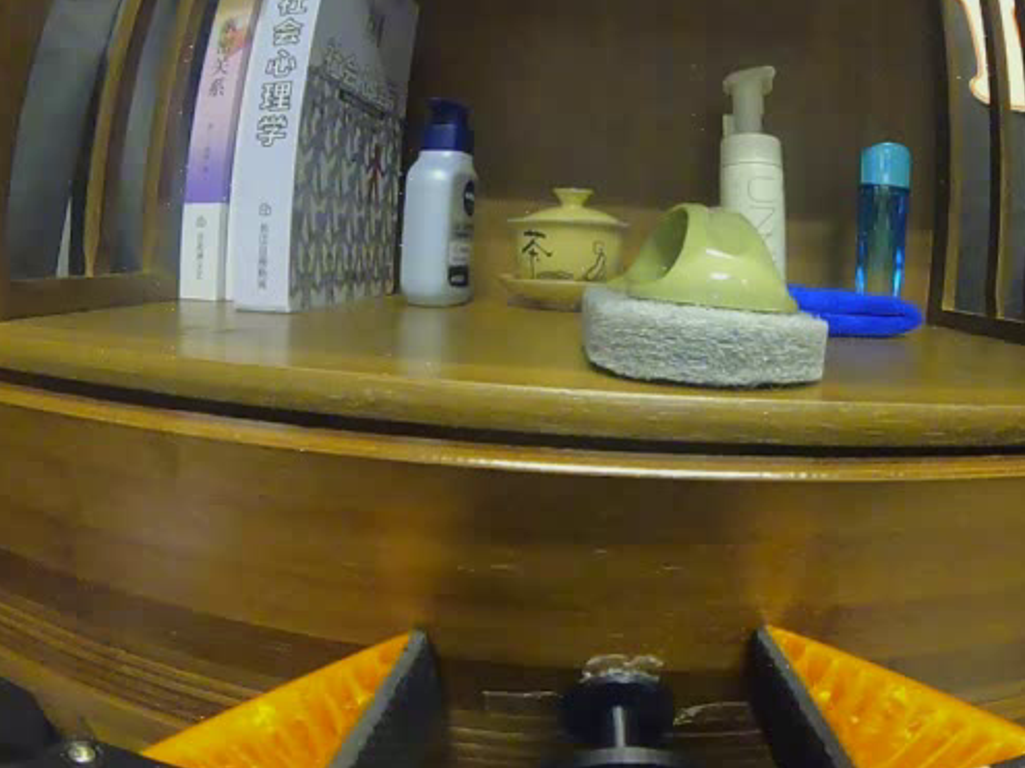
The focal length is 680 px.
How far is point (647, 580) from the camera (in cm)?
14.5
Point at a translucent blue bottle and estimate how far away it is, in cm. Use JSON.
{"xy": [881, 160], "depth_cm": 40.5}
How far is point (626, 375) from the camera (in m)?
0.196
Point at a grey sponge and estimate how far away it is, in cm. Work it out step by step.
Position in the image: (651, 342)
Edges: (582, 326), (822, 360)
Size in pixels = √((822 - 582)² + (360 - 326)²) = 242 px
Real size ≈ 7.2 cm
Distance from the camera = focal length · real size / size in pixels = 680 · 7.2 / 242 = 20.2 cm
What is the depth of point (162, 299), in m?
0.329
